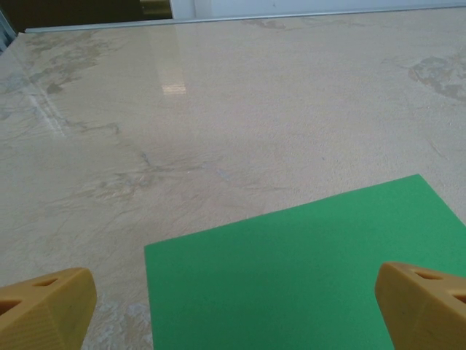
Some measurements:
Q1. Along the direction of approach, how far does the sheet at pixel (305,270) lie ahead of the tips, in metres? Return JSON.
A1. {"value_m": 0.053}

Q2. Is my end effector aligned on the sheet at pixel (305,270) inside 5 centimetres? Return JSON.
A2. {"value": false}

